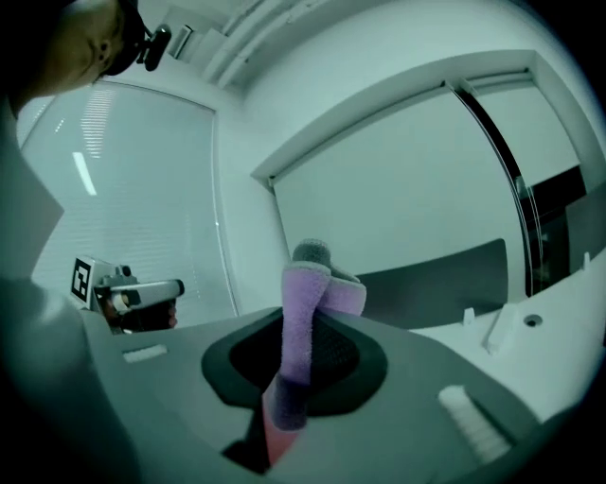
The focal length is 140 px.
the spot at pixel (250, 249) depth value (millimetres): 817
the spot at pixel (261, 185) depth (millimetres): 1043
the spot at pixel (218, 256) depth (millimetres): 684
